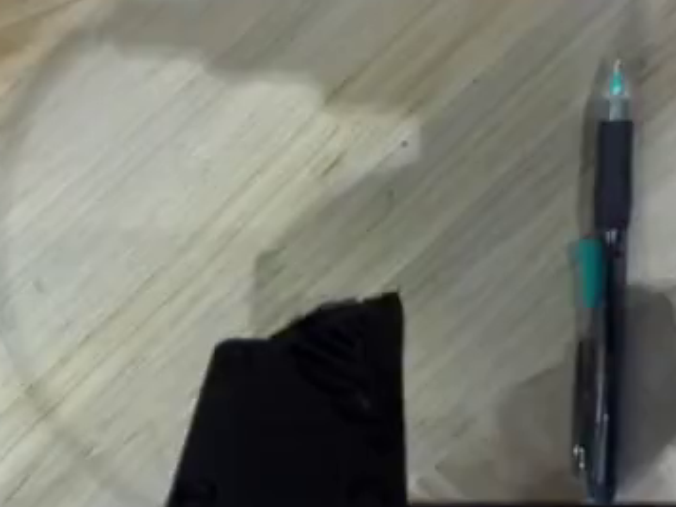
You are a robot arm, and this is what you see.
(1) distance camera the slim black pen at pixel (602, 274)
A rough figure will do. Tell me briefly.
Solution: Depth: 218 millimeters.
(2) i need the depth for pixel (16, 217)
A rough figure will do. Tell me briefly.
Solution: It's roughly 231 millimeters from the lens.
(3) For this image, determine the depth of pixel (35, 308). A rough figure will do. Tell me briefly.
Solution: I'd say 236 millimeters.
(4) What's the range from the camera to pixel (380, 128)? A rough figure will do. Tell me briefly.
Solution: Maybe 220 millimeters.
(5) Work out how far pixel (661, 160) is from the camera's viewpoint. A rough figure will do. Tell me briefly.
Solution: 216 millimeters, roughly.
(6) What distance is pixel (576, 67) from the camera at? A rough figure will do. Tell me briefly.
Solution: Estimated at 213 millimeters.
